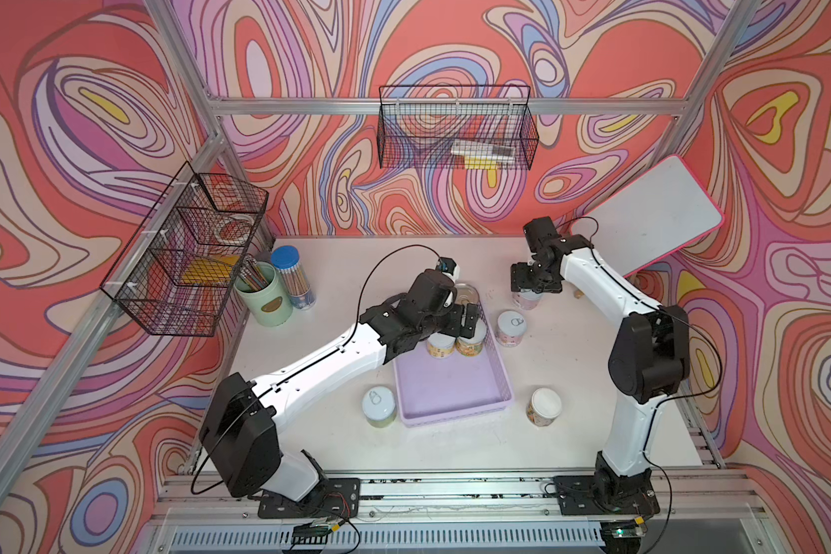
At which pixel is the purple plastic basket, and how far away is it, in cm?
(430, 389), 90.3 cm
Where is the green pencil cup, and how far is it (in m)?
(261, 290), 0.915 m
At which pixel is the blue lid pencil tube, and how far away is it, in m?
(286, 259), 0.907 m
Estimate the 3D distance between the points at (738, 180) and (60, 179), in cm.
124.8
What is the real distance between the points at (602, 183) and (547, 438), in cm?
75.3
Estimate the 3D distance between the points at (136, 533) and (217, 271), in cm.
52.1
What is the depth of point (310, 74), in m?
0.875
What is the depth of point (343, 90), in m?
0.903
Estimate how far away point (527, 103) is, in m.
0.886
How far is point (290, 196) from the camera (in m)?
1.130
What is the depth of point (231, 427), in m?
0.409
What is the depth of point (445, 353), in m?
0.928
